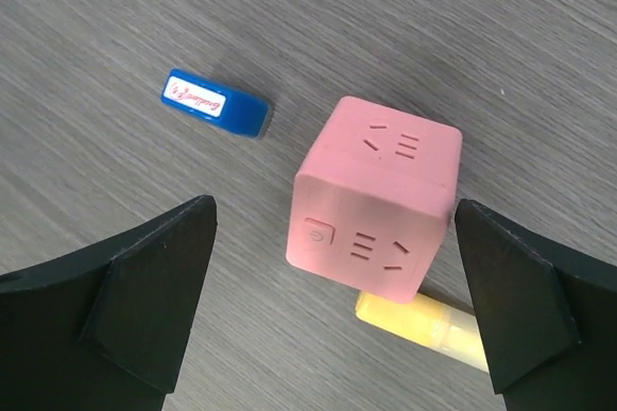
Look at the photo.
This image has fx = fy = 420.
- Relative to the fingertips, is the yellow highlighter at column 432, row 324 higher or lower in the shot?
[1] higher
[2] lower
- 2
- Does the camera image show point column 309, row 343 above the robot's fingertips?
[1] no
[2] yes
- 1
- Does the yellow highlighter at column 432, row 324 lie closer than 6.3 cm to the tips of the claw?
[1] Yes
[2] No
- 2
